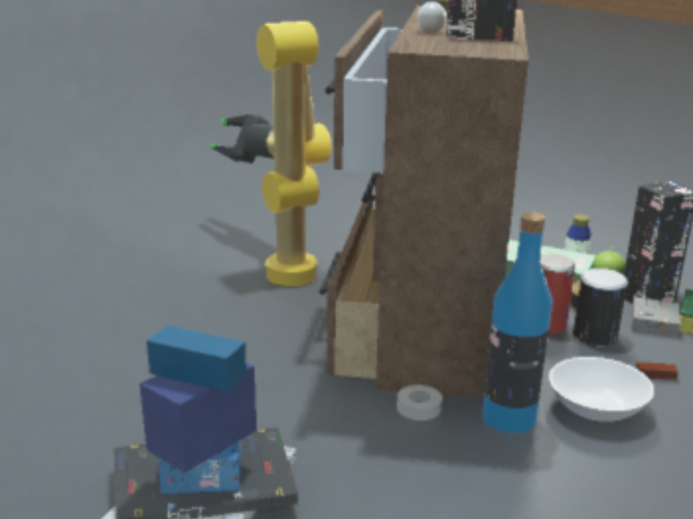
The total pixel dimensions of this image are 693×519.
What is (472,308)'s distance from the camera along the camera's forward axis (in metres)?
1.227

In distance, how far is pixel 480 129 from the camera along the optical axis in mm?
1129

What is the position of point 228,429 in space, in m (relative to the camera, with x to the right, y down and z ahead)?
(-0.136, 0.196, 1.022)

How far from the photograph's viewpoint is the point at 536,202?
2.074m

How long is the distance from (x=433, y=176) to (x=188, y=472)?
0.481 metres

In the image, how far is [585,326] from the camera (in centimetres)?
142.3

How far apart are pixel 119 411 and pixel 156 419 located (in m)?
0.273

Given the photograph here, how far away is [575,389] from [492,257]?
25.9 centimetres

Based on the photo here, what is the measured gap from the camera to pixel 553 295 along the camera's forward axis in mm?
1432

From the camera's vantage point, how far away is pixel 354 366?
130.9cm

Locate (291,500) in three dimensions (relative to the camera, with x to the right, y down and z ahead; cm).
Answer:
(-6.5, 28.1, 102.7)

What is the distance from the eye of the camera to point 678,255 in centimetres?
153.3

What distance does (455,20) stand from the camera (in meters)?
1.201

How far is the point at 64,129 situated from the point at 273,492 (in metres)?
1.790
